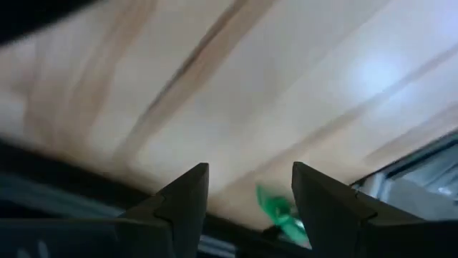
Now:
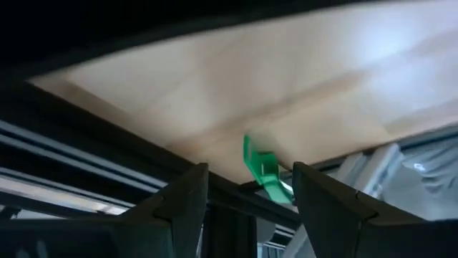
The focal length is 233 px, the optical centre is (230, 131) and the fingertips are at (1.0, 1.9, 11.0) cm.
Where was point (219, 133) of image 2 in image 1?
[236, 188]
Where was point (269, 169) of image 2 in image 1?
[283, 211]
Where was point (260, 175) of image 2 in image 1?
[276, 217]
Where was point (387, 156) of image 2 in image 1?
[375, 186]
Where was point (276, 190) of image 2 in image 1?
[292, 228]
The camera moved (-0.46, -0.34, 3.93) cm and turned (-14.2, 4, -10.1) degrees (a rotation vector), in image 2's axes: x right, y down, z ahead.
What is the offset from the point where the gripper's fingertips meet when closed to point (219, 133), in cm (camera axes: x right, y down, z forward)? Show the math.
Same point in image 1: (236, 188)
Lens distortion: small
Corrected for the turn = (236, 188) rotated by (14.2, -4, 10.1) degrees = (215, 128)
Disparity in y = 128 − 133 = -5 px, too small to triangulate
Depth ≈ 14.1 cm
Right of the camera = (x − centre x) × depth / focal length = (219 − 230) × 14.1 / 233 = -0.7 cm
Down from the camera = (y − centre y) × depth / focal length = (133 − 131) × 14.1 / 233 = 0.1 cm
From the fingertips = (right, down, depth) − fingertips = (-0.7, 0.1, 14.1) − (1.0, 1.9, 11.0) = (-1.7, -1.8, 3.1) cm
Would closing now pinch that exact spot? no
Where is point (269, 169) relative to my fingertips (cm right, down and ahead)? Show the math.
Same point in image 1: (283, 211)
Lens distortion: small
Corrected for the turn = (283, 211) rotated by (14.2, -4, 10.1) degrees = (255, 156)
Disparity in x = 255 − 269 = -14 px
Pixels from centre = 255 − 230 = 25 px
Depth = (focal length × move right − pixels from centre × move ahead) / disparity = (233 × (-0.46) − 25 × 3.93) / (-14) = (-107.18 − 98.25) / (-14) = -205.43 / (-14) = 14.7 cm
Right of the camera = (x − centre x) × depth / focal length = (269 − 230) × 14.7 / 233 = 2.5 cm
Down from the camera = (y − centre y) × depth / focal length = (169 − 131) × 14.7 / 233 = 2.4 cm
From the fingertips = (right, down, depth) − fingertips = (2.5, 2.4, 14.7) − (1.0, 1.9, 11.0) = (1.5, 0.5, 3.7) cm
Would closing now pinch that exact spot? no
